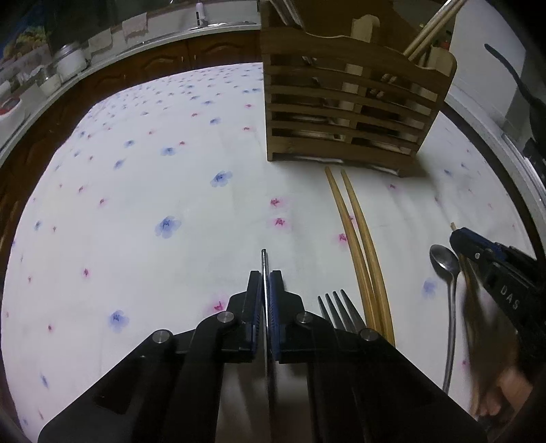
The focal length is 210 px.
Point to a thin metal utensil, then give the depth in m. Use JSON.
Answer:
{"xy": [263, 262], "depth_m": 0.130}

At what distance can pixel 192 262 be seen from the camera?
130 mm

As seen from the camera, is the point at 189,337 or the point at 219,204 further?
the point at 219,204

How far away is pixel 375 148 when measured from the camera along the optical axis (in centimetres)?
15.4

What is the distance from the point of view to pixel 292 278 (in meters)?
0.125

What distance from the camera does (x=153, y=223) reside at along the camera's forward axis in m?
0.145

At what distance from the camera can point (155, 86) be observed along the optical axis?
31.5cm

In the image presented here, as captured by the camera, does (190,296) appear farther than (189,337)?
Yes

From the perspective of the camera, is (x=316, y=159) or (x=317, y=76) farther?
(x=316, y=159)

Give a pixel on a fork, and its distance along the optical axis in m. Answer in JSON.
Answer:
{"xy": [342, 313], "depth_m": 0.112}

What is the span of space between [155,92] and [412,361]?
483mm

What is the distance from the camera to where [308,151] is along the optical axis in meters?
0.169

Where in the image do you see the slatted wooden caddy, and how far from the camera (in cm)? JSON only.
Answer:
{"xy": [341, 112], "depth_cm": 13.2}

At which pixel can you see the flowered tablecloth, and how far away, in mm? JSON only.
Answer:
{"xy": [154, 170], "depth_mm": 176}

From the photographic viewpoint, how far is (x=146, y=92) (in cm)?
30.0

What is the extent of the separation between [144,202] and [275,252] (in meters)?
0.115

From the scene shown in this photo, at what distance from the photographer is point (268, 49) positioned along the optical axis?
0.098 meters

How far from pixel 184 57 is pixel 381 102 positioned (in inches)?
44.18

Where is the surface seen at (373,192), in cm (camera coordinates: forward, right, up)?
(16.1, 9.4, 2.7)

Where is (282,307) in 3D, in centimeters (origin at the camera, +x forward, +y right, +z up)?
(8.0, 0.8, -3.4)

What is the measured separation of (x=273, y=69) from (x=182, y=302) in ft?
0.523

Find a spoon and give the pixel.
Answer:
[445,262]
